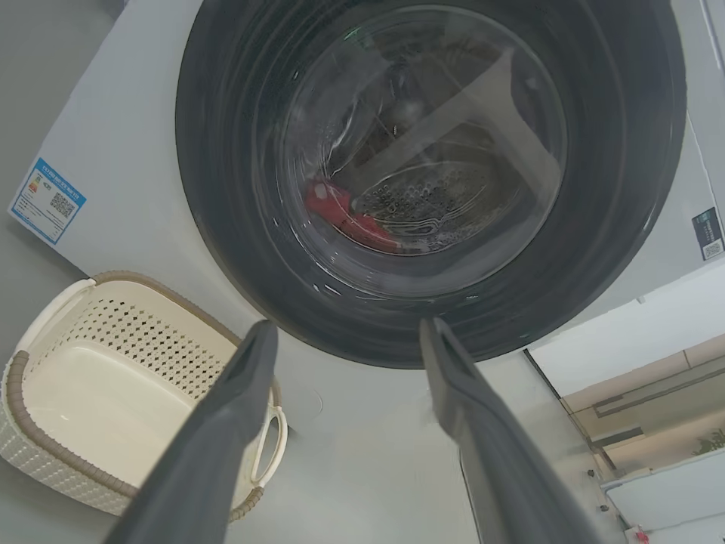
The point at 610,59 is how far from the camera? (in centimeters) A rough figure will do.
The camera is 29 cm from the point at 610,59.
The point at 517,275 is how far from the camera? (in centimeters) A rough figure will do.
The camera is 41 cm from the point at 517,275.
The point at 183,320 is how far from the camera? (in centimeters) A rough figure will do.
The camera is 42 cm from the point at 183,320.
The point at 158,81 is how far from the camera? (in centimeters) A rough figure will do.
The camera is 33 cm from the point at 158,81.
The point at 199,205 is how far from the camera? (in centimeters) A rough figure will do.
The camera is 35 cm from the point at 199,205.
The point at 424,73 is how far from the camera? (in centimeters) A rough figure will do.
The camera is 35 cm from the point at 424,73.
